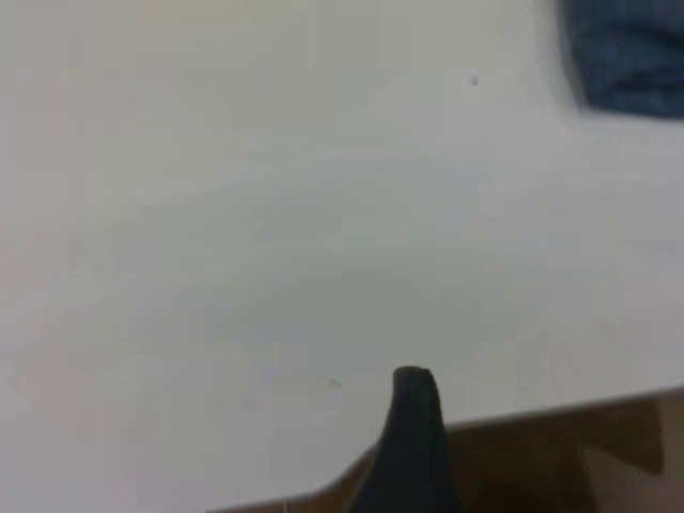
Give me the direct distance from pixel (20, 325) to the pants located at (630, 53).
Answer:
468 mm
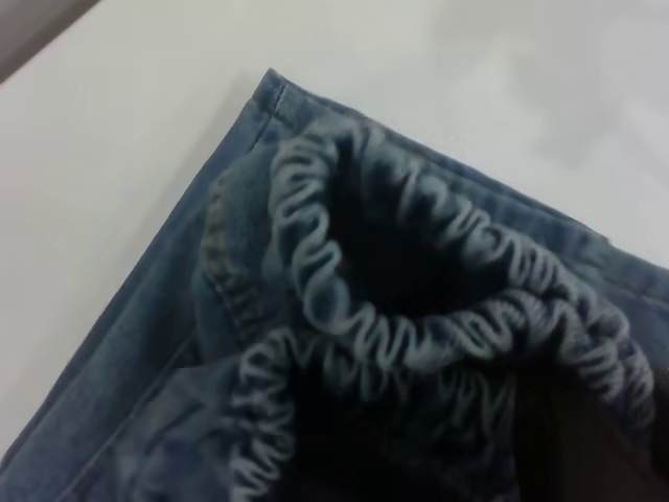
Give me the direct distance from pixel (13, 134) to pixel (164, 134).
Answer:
84 mm
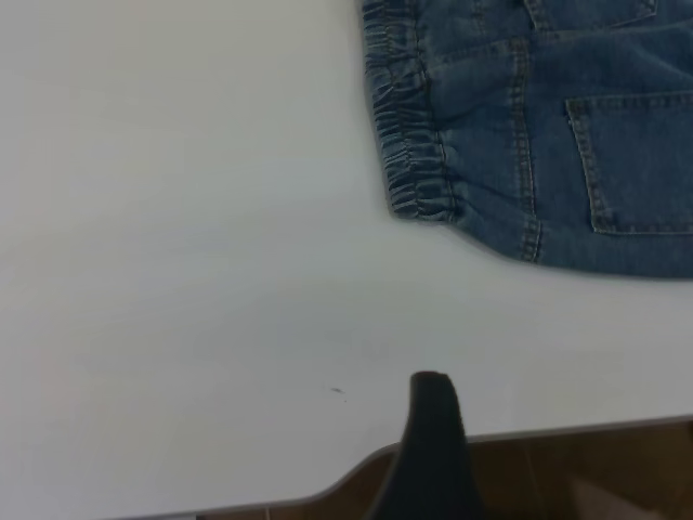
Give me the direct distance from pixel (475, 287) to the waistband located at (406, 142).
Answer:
118 mm
